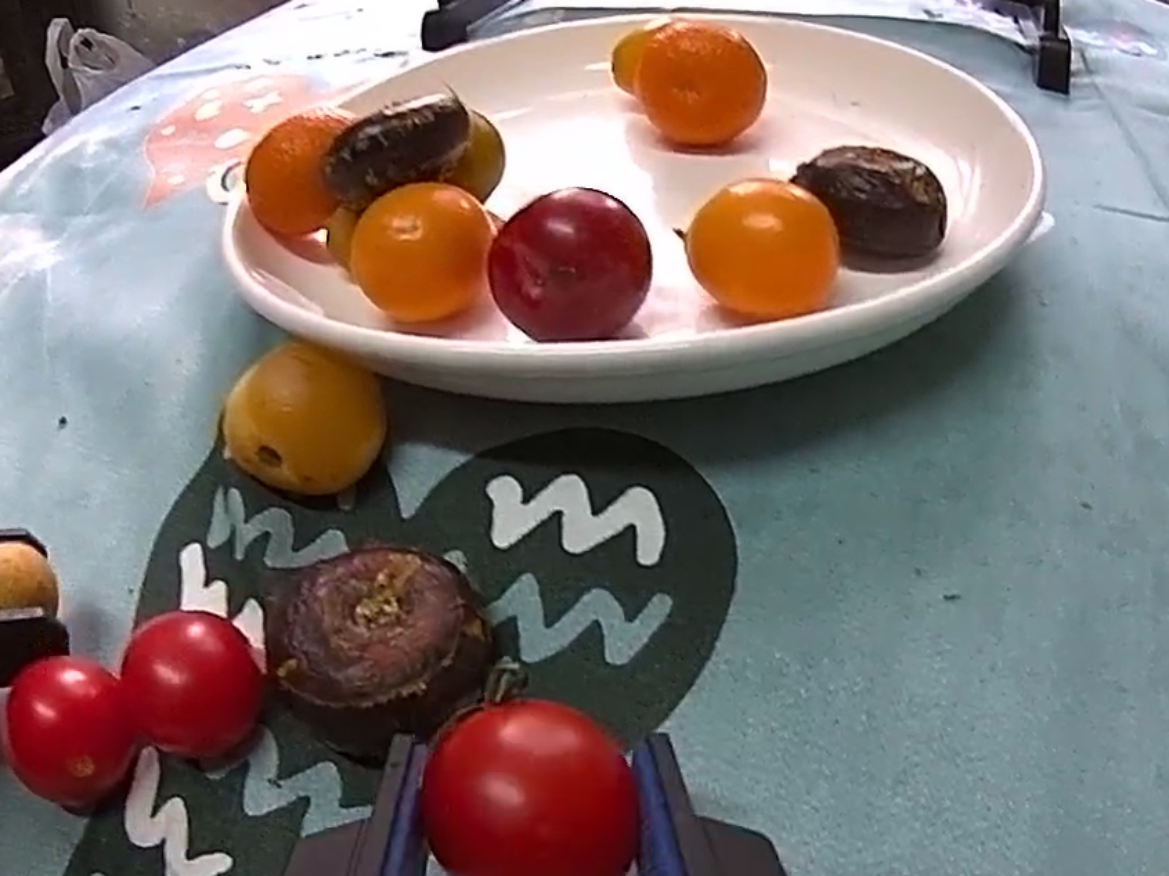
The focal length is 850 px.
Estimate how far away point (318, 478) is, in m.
0.191
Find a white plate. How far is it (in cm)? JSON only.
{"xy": [551, 96], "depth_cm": 31.9}
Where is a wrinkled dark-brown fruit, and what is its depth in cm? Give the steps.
Pixel: (375, 638)
Opposite edges: (281, 693), (476, 598)
Size in the image = sqrt((476 - 281)**2 + (693 - 598)**2) = 217 px
True size ~ 3.9 cm
Depth = focal length * true size / size in the image = 850 * 3.9 / 217 = 15.3 cm
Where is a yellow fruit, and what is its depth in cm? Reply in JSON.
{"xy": [306, 414], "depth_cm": 18.6}
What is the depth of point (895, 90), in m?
0.264
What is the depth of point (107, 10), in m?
1.279
